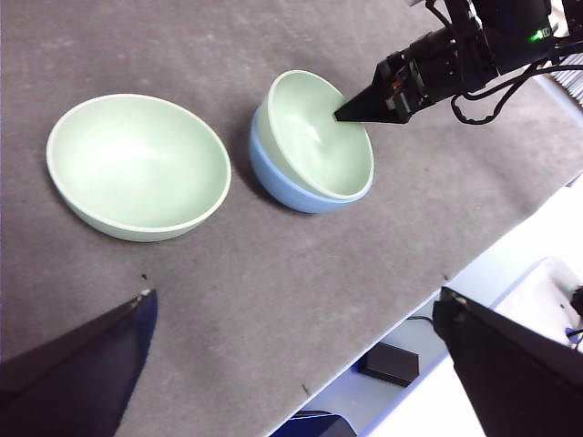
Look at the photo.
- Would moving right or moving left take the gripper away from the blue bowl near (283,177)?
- Right.
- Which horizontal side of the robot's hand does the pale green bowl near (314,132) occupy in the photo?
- Right.
